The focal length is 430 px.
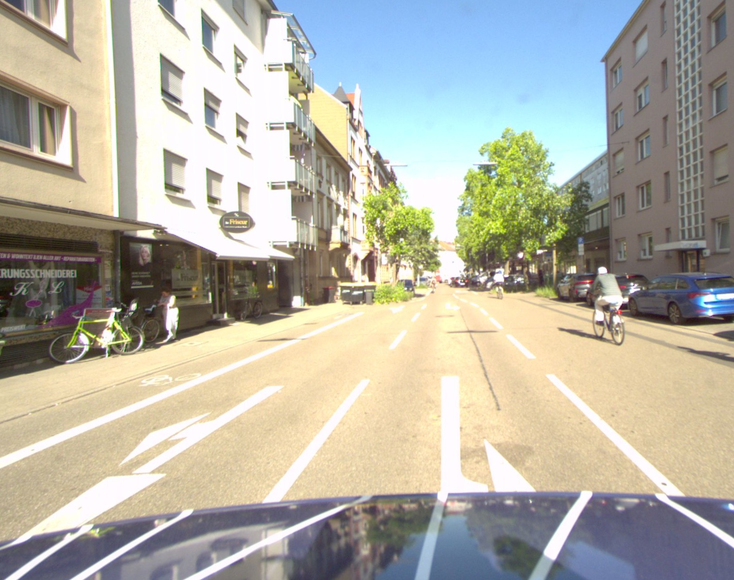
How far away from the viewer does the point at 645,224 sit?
20725mm

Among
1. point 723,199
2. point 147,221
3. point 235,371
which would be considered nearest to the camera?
point 235,371

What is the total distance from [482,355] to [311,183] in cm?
1688

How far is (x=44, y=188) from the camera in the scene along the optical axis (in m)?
10.2

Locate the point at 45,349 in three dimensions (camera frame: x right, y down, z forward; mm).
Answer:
(-6385, 1193, 10145)

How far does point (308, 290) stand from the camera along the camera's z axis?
25.6 metres

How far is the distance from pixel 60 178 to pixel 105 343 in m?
3.68

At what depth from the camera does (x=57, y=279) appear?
10211 millimetres

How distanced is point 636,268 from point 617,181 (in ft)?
19.9

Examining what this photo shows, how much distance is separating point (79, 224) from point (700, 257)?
21210mm

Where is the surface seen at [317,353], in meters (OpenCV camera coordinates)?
(-1.03, 1.49, 10.50)

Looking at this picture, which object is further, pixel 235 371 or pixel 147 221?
pixel 147 221

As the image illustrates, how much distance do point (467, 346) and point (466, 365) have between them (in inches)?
82.0

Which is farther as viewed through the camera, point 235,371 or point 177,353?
point 177,353

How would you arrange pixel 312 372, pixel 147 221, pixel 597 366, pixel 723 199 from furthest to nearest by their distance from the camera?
pixel 723 199 > pixel 147 221 > pixel 312 372 > pixel 597 366

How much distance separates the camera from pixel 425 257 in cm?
5106

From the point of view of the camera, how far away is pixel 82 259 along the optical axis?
10841 millimetres

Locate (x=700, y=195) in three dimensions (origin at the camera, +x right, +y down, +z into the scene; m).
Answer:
(14.24, -4.03, 15.76)

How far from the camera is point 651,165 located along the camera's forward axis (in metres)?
19.9

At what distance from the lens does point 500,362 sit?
7.75 meters

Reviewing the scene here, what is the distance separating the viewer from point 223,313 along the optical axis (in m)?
20.4

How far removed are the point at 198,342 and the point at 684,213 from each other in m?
20.5

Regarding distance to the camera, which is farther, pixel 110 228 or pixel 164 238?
pixel 164 238
